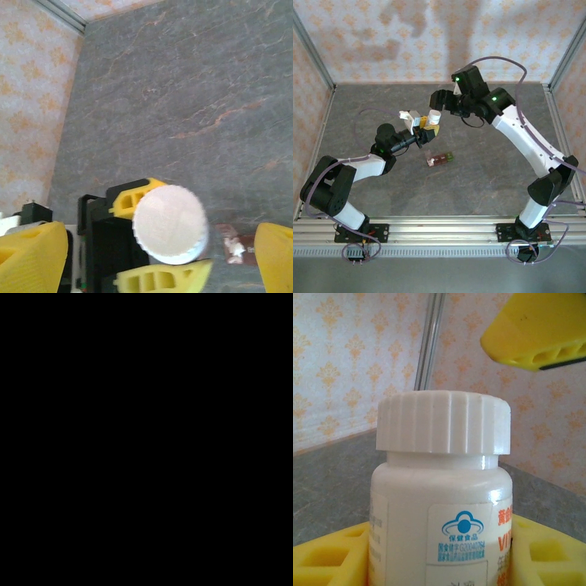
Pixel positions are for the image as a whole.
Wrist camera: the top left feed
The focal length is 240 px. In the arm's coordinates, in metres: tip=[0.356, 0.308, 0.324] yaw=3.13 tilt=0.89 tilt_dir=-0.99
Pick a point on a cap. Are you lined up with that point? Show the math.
Cap: at (170, 225)
Spot straight below the gripper: (206, 226)
Offset right in the picture ≈ -0.018 m
Offset up in the picture ≈ 0.000 m
Picture right, in the arm's axes = (cos(yaw), sin(yaw)) = (cos(3.13), sin(3.13)) = (-1.000, 0.012)
Picture up, in the arm's axes = (-sin(yaw), cos(yaw)) = (-0.012, -1.000)
Move = offset right · picture right + offset up · picture up = -0.018 · (-1.000, 0.012) + 0.000 · (-0.012, -1.000) = (0.018, 0.000) m
Goal = tip + move = (0.356, 0.308) + (0.018, 0.000) = (0.374, 0.308) m
Length of the move = √(0.018² + 0.000²) = 0.018 m
Lined up (within 0.02 m)? 0.018 < 0.02, so yes
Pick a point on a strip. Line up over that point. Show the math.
Strip: at (231, 246)
Spot straight below the gripper: (206, 226)
Offset right in the picture ≈ -0.072 m (as if seen from straight overhead; perspective puts the point's pixel right of the landing spot)
Offset up in the picture ≈ -0.048 m
Picture right, in the arm's axes = (cos(yaw), sin(yaw)) = (cos(3.13), sin(3.13)) = (-1.000, 0.012)
Picture up, in the arm's axes = (-sin(yaw), cos(yaw)) = (-0.012, -1.000)
Move = offset right · picture right + offset up · picture up = -0.072 · (-1.000, 0.012) + (-0.048) · (-0.012, -1.000) = (0.073, 0.047) m
Goal = tip + move = (0.356, 0.308) + (0.073, 0.047) = (0.429, 0.355) m
Length of the move = √(0.073² + 0.047²) = 0.087 m
Already lined up (within 0.02 m)? 0.087 ≥ 0.02, so no
